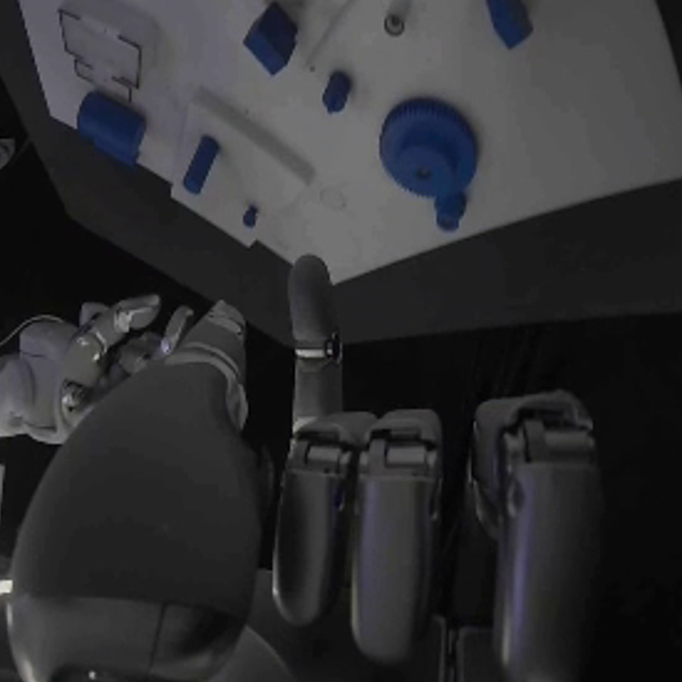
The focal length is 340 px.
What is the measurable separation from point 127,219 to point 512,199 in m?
0.526

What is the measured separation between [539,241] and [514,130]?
0.085 meters

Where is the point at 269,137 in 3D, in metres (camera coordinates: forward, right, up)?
(0.238, -0.050, 0.126)

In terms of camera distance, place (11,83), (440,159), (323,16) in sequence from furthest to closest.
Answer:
(11,83) → (440,159) → (323,16)

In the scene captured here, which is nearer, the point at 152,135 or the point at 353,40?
the point at 353,40

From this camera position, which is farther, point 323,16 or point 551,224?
point 551,224

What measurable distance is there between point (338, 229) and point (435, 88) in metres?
0.161

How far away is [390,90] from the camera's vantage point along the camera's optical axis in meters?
0.181

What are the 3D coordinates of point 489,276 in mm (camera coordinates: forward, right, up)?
(291, 134, 47)

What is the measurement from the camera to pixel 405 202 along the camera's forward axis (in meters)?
0.256

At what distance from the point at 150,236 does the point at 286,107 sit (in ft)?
1.296

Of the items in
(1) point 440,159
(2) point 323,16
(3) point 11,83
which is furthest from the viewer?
(3) point 11,83

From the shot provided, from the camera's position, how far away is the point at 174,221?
424 mm

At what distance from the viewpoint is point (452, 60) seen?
0.153 metres

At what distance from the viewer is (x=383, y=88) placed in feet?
0.594

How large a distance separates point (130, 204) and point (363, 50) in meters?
0.406

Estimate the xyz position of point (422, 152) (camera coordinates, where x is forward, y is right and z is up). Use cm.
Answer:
(18.5, 5.0, 8.7)

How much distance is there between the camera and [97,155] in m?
0.323

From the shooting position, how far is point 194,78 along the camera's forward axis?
0.669 feet

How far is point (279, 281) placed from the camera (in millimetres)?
473

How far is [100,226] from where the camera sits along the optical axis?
521mm

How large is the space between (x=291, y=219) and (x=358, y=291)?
12.0 centimetres

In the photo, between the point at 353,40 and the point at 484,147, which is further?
the point at 484,147
